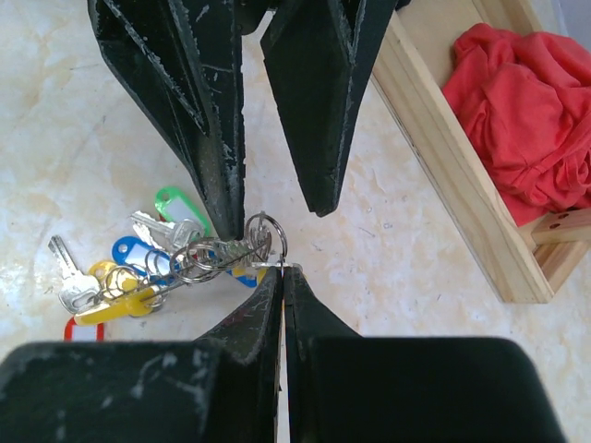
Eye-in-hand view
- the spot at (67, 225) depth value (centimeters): 24.2
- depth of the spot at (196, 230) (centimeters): 27.2
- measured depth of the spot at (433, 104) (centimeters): 33.6
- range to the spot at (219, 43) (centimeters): 8.6
